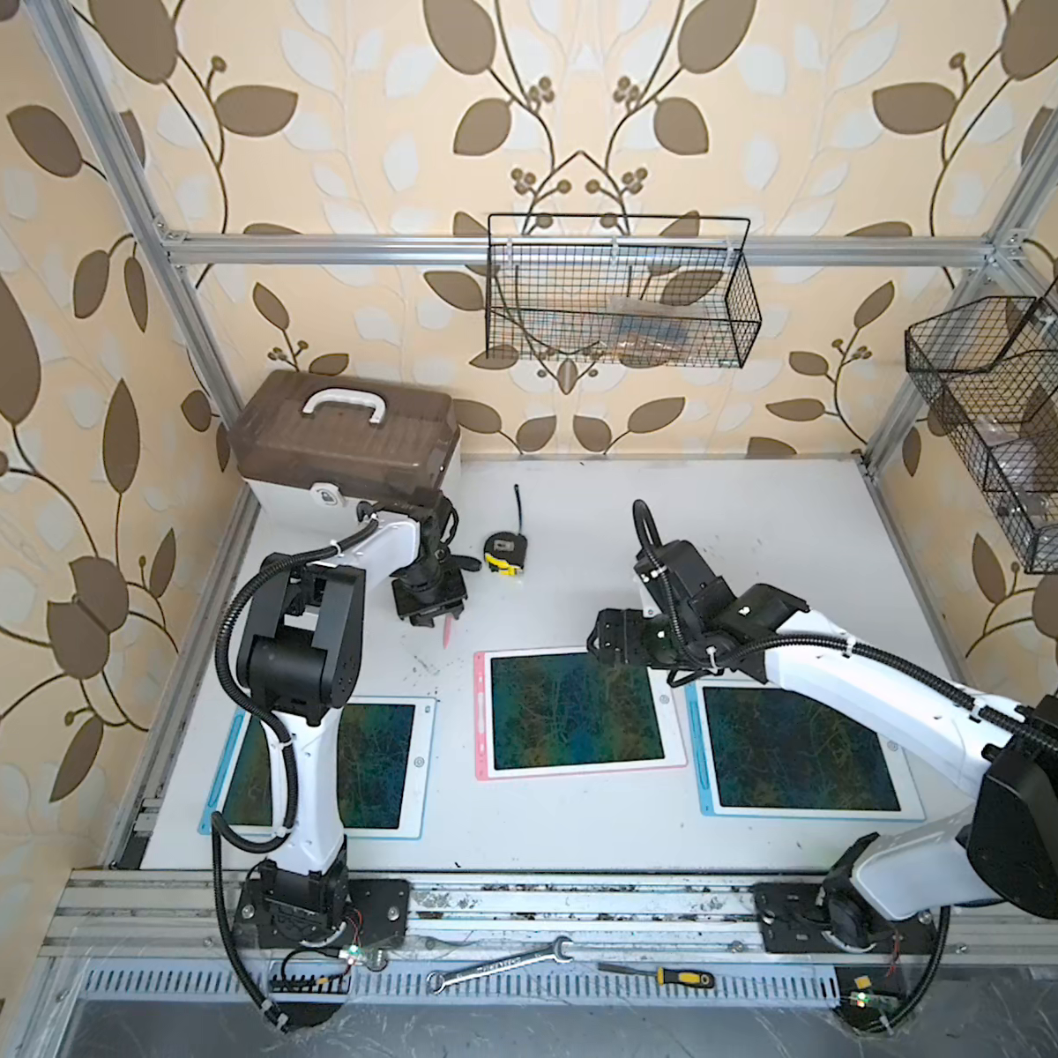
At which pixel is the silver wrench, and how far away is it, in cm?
(554, 951), 73.1 cm
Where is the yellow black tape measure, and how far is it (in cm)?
(505, 554), 107.1 cm
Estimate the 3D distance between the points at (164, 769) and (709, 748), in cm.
74.8
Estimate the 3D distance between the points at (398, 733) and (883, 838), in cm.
59.5
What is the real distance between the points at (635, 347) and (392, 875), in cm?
74.6
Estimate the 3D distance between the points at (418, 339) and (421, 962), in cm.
85.5
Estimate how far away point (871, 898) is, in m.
0.63
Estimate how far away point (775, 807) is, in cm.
84.3
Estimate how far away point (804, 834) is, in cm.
83.3
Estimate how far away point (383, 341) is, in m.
1.07
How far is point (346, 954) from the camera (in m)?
0.72
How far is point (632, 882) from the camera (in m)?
0.79
